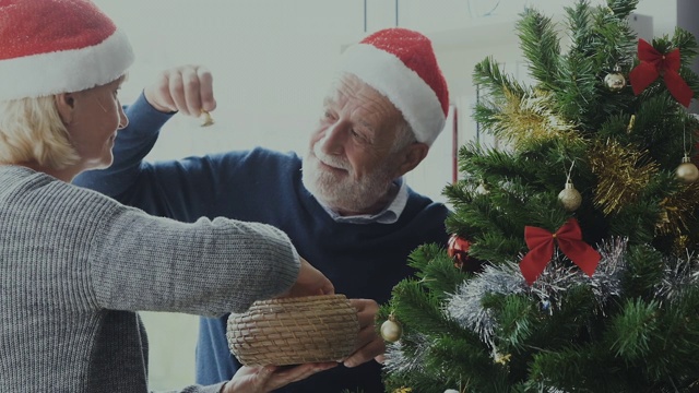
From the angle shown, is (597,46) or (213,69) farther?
(213,69)

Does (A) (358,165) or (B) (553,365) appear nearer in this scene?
(B) (553,365)

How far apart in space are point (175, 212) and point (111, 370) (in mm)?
677

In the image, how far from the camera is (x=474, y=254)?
3.56 ft

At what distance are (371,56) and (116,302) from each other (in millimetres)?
910

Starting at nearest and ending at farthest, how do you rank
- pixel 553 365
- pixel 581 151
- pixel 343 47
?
pixel 553 365
pixel 581 151
pixel 343 47

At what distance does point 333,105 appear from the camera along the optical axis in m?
1.73

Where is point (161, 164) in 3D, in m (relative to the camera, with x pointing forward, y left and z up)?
(1.74, 0.37, 0.06)

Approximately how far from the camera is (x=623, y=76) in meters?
1.10

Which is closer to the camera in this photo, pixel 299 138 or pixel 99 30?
pixel 99 30

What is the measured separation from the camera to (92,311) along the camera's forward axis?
3.32 feet

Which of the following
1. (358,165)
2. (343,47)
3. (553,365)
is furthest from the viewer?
(343,47)

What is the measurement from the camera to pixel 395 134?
5.79ft

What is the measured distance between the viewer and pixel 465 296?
1.06 metres

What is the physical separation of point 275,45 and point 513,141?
1.14m

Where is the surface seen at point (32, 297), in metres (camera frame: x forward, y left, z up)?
(1.00, 0.36, -0.11)

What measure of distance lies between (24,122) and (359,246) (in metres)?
0.77

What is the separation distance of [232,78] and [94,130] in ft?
3.36

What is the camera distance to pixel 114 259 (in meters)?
0.97

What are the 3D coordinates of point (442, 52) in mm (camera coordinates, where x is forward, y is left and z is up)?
(2131, -223, 343)

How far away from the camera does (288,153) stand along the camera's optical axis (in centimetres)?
186

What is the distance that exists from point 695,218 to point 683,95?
152mm

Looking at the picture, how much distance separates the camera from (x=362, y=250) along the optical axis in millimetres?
1707
